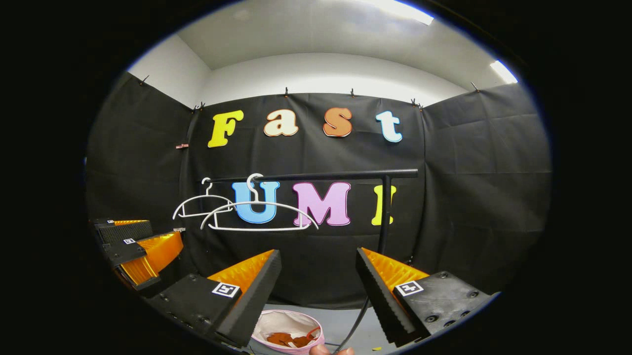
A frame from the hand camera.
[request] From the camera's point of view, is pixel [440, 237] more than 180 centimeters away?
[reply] Nope
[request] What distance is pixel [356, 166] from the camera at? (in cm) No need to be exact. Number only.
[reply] 102
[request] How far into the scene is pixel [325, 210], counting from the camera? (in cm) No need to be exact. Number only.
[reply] 98
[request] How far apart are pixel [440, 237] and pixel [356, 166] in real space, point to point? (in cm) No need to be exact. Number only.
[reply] 89
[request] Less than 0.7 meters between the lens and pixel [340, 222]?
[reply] Nope
